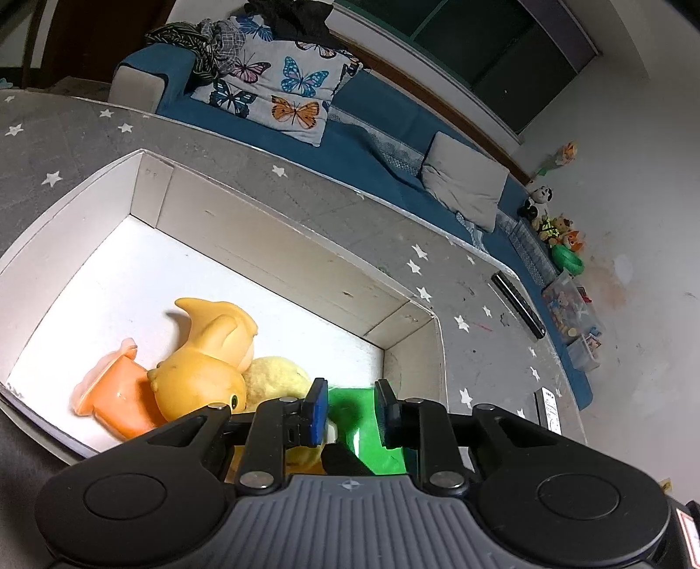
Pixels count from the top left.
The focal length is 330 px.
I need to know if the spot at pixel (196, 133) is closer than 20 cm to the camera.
No
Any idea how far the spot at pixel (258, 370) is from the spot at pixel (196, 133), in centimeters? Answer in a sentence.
The distance separating the spot at pixel (258, 370) and the spot at pixel (196, 133) is roughly 35.0 cm.
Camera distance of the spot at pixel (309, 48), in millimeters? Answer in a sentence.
The range from the camera to the spot at pixel (309, 48) is 1050 mm.
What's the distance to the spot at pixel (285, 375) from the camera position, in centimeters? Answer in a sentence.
The spot at pixel (285, 375) appears at a camera distance of 18.3 cm.
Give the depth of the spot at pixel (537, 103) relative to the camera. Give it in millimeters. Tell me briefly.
The depth of the spot at pixel (537, 103) is 2186 mm.
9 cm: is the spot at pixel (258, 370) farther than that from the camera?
Yes
